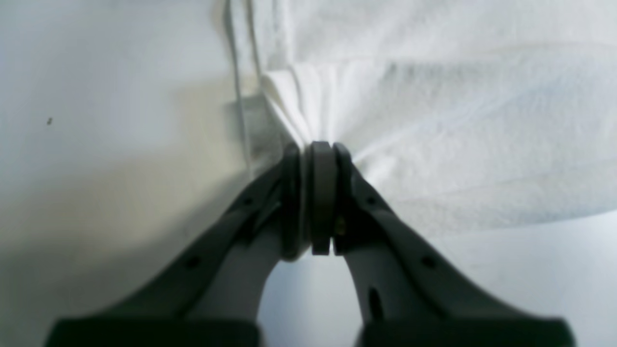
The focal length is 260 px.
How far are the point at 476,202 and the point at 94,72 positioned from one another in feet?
0.63

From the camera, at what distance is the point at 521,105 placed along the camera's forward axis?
0.407ft

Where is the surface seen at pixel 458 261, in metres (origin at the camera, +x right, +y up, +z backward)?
(0.069, -0.040, -0.124)

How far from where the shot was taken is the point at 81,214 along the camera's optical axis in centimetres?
12.0

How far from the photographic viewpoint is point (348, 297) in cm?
12.0

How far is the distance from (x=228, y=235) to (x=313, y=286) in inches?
2.52

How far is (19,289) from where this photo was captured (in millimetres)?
115

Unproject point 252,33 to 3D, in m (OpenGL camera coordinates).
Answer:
(-0.029, 0.068, -0.124)

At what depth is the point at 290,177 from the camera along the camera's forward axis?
9.4 cm

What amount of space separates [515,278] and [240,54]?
17.1cm

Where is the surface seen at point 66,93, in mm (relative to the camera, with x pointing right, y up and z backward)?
(-117, 39, -122)

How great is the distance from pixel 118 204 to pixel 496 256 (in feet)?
0.59

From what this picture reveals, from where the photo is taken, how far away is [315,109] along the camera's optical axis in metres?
0.12

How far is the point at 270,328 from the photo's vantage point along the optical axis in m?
0.12

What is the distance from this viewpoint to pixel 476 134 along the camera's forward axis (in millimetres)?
124

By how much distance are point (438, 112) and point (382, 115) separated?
2.7cm

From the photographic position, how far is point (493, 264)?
127mm

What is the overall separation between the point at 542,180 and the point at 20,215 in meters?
0.24
